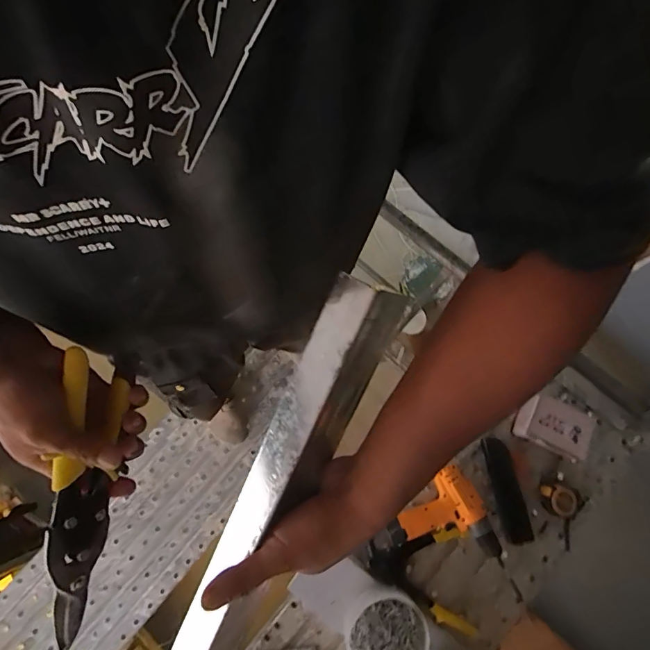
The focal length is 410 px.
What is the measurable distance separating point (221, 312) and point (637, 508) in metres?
1.284

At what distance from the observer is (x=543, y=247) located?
0.718 feet

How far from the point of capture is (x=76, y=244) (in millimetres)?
262

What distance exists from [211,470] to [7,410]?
108.6 centimetres

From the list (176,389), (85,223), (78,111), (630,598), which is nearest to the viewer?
(78,111)

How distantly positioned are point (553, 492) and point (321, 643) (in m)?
0.569

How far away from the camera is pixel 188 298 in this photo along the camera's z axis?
13.43 inches

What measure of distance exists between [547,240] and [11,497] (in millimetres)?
2918

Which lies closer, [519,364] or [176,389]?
[519,364]

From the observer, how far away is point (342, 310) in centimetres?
27.6

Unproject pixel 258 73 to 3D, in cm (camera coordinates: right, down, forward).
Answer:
(-3.0, -11.3, 18.5)

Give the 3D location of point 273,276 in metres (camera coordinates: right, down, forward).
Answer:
(-0.046, -0.043, 0.362)

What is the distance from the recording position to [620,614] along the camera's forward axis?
105.6 cm

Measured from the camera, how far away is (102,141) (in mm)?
187

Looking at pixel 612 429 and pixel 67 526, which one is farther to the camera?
pixel 612 429

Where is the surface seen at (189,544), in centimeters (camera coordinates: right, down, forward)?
(-41.4, 67.3, 126.1)

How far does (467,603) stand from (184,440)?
0.903 metres

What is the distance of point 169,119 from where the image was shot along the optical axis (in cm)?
19.2

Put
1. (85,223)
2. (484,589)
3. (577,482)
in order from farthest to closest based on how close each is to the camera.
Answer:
(577,482) > (484,589) > (85,223)

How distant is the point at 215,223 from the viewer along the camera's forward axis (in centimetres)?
27.4

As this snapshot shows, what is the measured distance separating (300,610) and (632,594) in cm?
87.1

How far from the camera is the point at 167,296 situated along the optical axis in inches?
12.89

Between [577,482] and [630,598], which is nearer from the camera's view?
[577,482]
